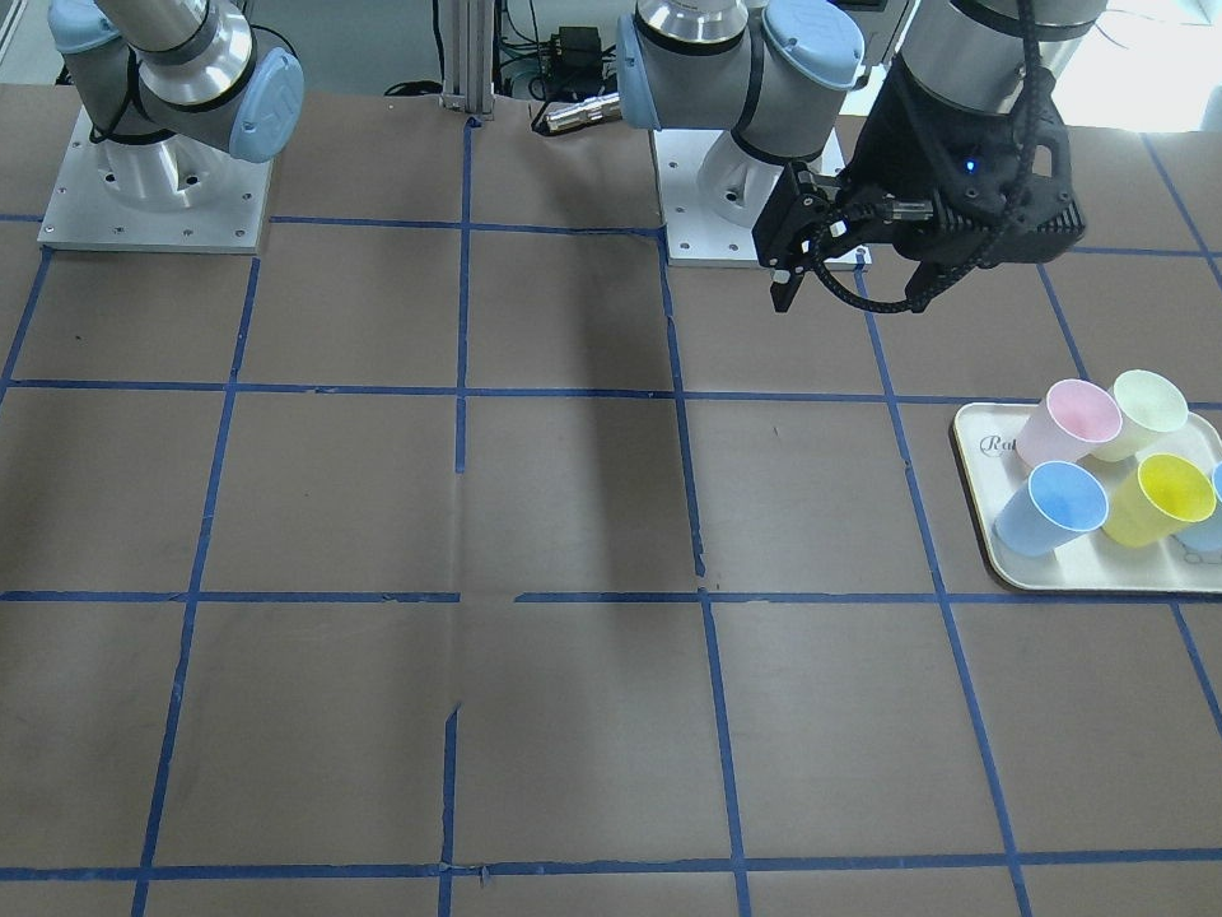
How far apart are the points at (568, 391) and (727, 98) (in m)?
0.354
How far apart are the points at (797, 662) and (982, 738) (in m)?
0.173
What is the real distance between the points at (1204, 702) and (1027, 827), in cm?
23.1
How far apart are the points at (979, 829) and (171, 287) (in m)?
0.996
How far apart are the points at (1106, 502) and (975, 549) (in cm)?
13.0
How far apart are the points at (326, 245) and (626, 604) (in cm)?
56.0
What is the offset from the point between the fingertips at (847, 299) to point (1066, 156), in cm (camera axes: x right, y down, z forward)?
4.2, -3.6, -16.8
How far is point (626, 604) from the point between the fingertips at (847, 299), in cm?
38.6
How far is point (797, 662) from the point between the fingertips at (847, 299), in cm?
39.1
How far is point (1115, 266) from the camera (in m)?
1.108
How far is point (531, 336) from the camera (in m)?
1.014
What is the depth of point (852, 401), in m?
0.987
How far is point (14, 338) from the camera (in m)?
0.984
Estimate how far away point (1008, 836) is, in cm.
76.8
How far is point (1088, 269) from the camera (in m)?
1.102
